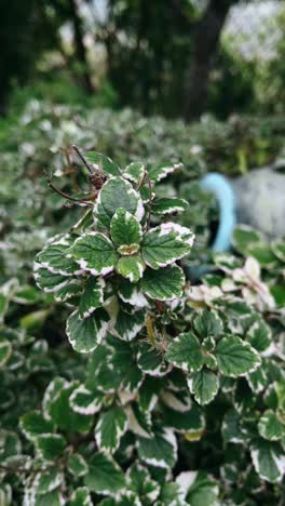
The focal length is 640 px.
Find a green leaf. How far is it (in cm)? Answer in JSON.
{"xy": [125, 365], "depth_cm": 41.7}
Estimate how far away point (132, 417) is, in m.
0.44
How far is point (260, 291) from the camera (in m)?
0.47
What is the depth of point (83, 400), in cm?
43.8
